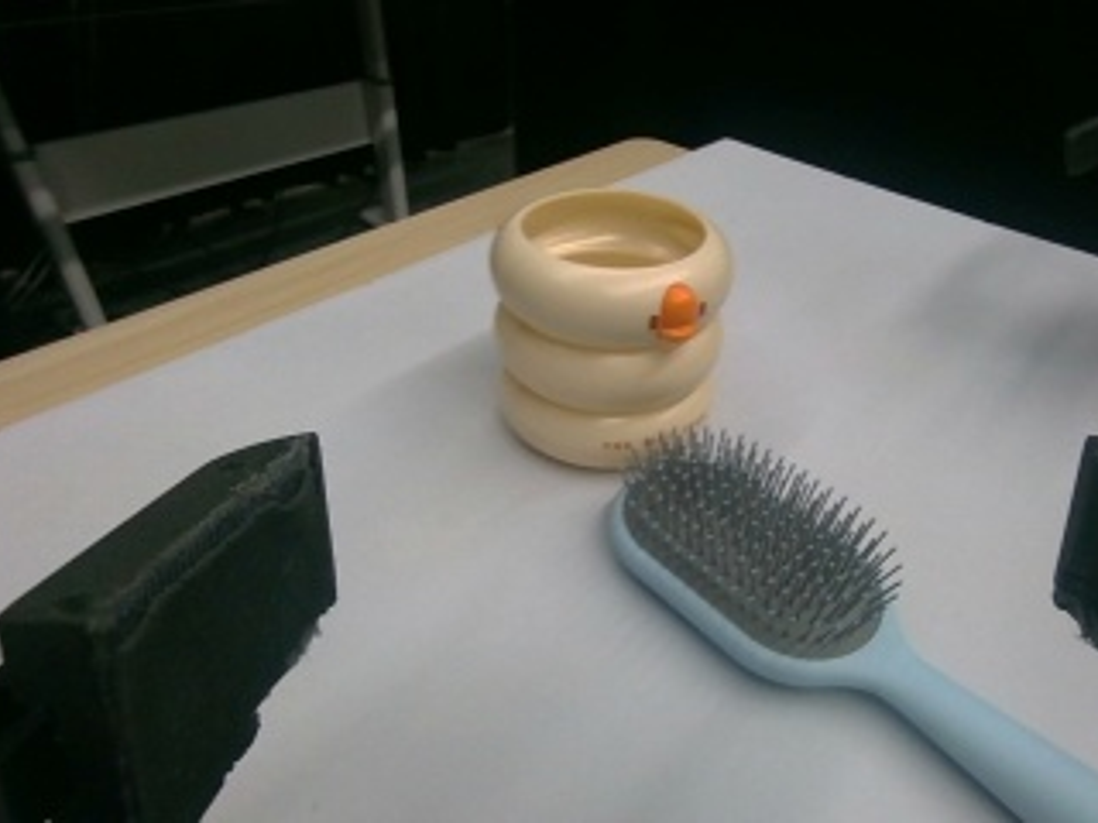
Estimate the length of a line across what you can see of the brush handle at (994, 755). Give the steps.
Physical span ≈ 2.2 cm
Edge pixels: (978, 778), (1018, 723)
Span in pixels = √((1018 − 978)² + (778 − 723)²) = 68 px
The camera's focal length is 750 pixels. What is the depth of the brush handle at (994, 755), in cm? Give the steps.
Depth = focal length × physical span / span in pixels = 750 × 2.2 / 68 = 24.3 cm
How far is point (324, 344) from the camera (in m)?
0.406
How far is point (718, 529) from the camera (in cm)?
27.8
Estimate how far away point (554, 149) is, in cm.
168.8
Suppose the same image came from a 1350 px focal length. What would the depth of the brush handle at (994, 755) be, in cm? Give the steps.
Depth = focal length × physical span / span in pixels = 1350 × 2.2 / 68 = 43.7 cm
